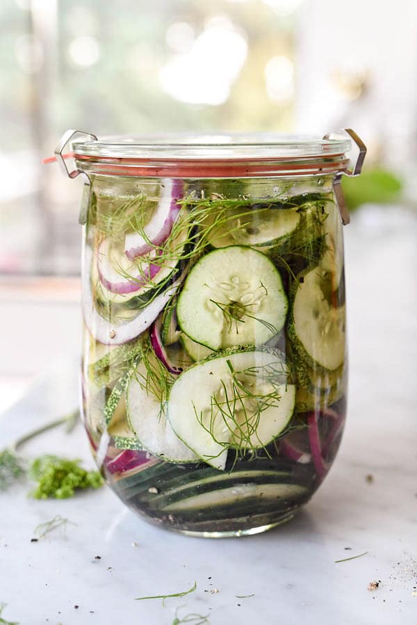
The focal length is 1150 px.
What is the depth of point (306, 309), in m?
0.442
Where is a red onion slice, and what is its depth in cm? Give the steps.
Pixel: (124, 327)
Endpoints: (83, 311), (159, 312)
Size in the image = sqrt((159 - 83)**2 + (312 - 311)**2) = 76 px
Physical size ~ 3.0 cm
Depth = focal length * physical size / size in the image = 1150 * 3.0 / 76 = 45.4 cm
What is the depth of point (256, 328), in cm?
43.0
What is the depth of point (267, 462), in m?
0.448
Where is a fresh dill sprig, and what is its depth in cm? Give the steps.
Pixel: (242, 405)
Endpoints: (210, 457), (276, 360)
Size in the image = sqrt((276 - 210)**2 + (457 - 360)**2) = 117 px
Physical size ~ 4.4 cm
Depth = focal length * physical size / size in the image = 1150 * 4.4 / 117 = 43.2 cm
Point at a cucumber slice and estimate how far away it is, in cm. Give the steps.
Pixel: (238, 496)
Endpoints: (162, 509), (305, 488)
Size in the image = sqrt((305 - 162)**2 + (509 - 488)**2) = 145 px
Physical size ~ 5.7 cm
Depth = focal length * physical size / size in the image = 1150 * 5.7 / 145 = 45.2 cm
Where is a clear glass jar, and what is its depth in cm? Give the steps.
Pixel: (213, 324)
Endpoints: (210, 138), (216, 535)
Size in the image = sqrt((216 - 210)**2 + (535 - 138)**2) = 397 px
Physical size ~ 15.2 cm
Depth = focal length * physical size / size in the image = 1150 * 15.2 / 397 = 44.0 cm
